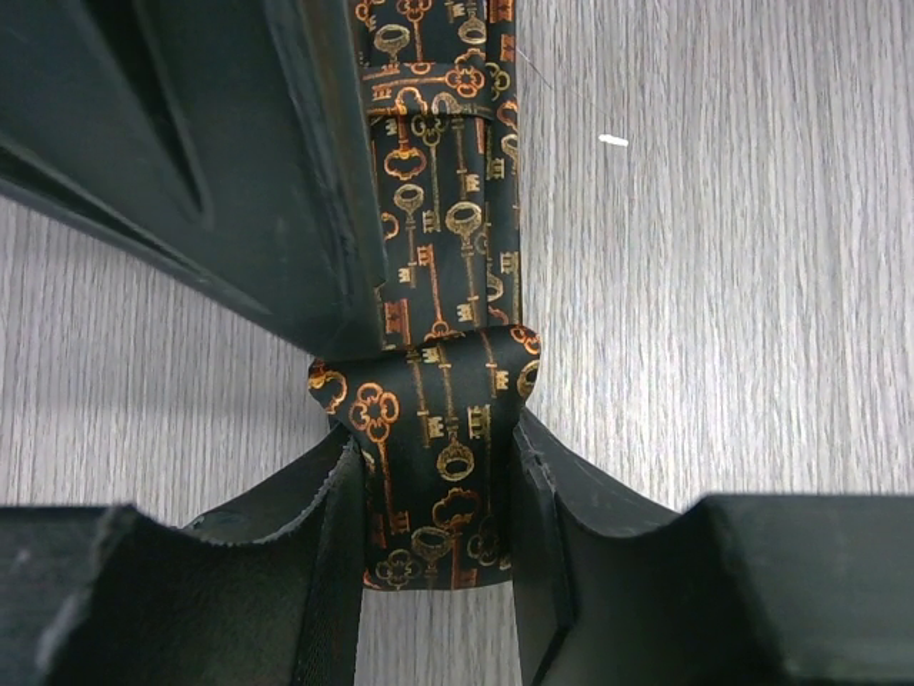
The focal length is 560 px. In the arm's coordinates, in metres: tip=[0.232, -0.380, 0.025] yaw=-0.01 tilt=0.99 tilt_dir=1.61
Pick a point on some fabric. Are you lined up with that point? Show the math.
Fabric: pixel (433, 408)
Spot straight below the gripper: (445, 414)
Error right in the image ~ 0.001 m
Error up in the image ~ 0.002 m
Image right, in the arm's axes = (cos(yaw), sin(yaw)) = (cos(-0.01), sin(-0.01)) = (1.000, -0.010)
Image up, in the arm's axes = (-sin(yaw), cos(yaw)) = (0.010, 1.000)
Move = error right * image right + error up * image up = 0.001 * (1.000, -0.010) + 0.002 * (0.010, 1.000) = (0.001, 0.002) m
Goal = tip + move = (0.232, -0.380) + (0.001, 0.002) = (0.233, -0.378) m
Distance to move = sqrt(0.001**2 + 0.002**2) = 0.002 m
Lined up (within 0.02 m)? 0.002 < 0.02, so yes
